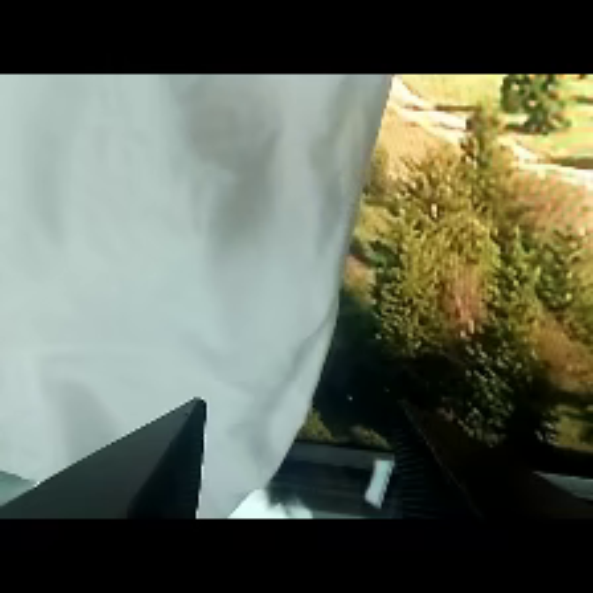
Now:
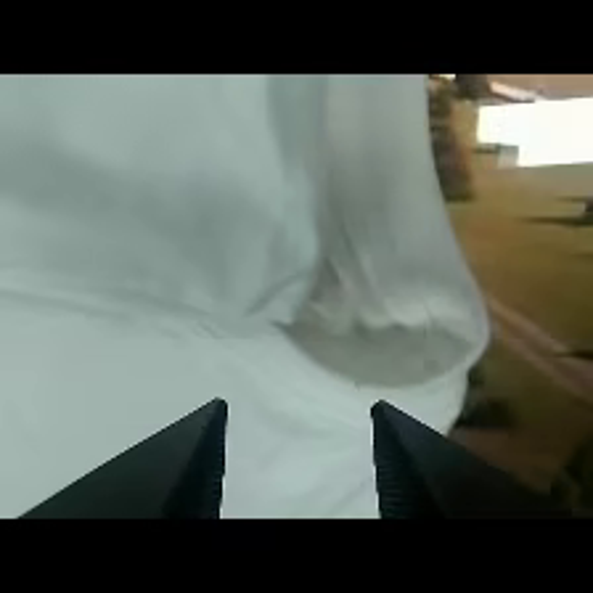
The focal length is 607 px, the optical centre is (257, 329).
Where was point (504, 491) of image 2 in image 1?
on the gripper
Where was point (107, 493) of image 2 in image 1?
on the gripper
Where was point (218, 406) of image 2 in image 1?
on the gripper
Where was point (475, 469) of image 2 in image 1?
on the gripper
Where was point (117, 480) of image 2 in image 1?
on the gripper
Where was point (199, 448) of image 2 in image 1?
on the gripper
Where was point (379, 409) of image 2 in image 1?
on the gripper
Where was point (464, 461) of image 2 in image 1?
on the gripper
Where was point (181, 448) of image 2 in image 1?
on the gripper
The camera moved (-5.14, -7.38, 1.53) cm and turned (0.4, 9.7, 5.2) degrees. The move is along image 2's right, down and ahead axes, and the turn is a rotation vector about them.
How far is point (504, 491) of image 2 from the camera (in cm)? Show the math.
Match in image 1: it moves with the camera, so can't triangulate
Estimated depth ≈ 10.9 cm
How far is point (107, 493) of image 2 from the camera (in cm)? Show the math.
Match in image 1: it moves with the camera, so can't triangulate
Estimated depth ≈ 10.7 cm
